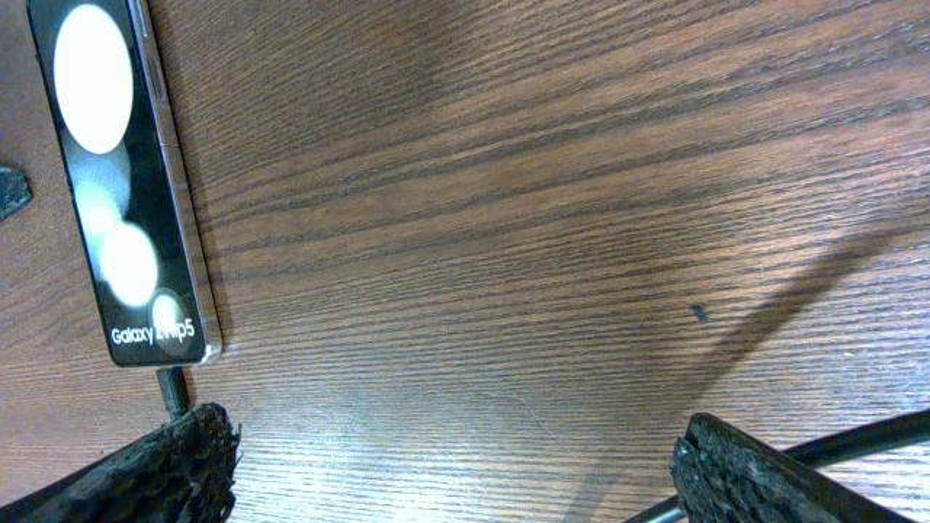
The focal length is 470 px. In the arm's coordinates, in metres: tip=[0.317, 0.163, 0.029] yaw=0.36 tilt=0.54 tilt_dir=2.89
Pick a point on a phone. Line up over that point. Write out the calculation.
Phone: at (92, 35)
Where the gripper would land: (525, 369)
Gap right in the image ≈ -0.177 m
Gap up in the image ≈ 0.109 m
Image right, in the arm's axes = (cos(yaw), sin(yaw)) = (cos(0.36), sin(0.36)) = (0.936, 0.352)
Image up, in the arm's axes = (-sin(yaw), cos(yaw)) = (-0.352, 0.936)
Move = gap right × image right + gap up × image up = -0.177 × (0.936, 0.352) + 0.109 × (-0.352, 0.936) = (-0.204, 0.040) m
New position = tip + move = (0.317, 0.163) + (-0.204, 0.040) = (0.113, 0.203) m
Length of the move = √((-0.204)² + 0.040²) = 0.208 m
Lined up to begin with (within 0.02 m)? 0.208 ≥ 0.02, so no
